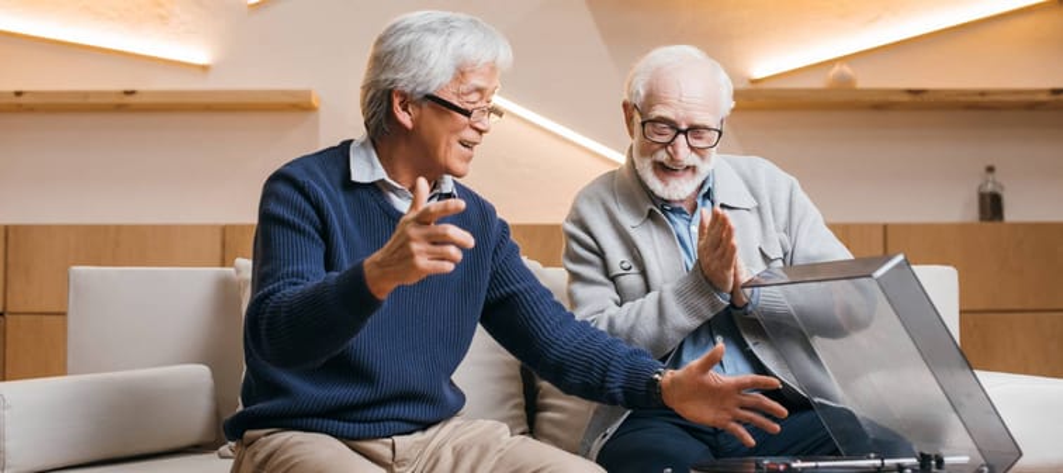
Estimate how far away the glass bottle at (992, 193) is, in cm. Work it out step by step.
Edges: (990, 164), (991, 222)
Actual span ≈ 23.1 cm
Span in the image = √((991 - 990)² + (222 - 164)²) = 58 px
Focal length ≈ 1210 px
Depth = focal length · actual span / span in the image = 1210 · 23.1 / 58 = 481.9 cm
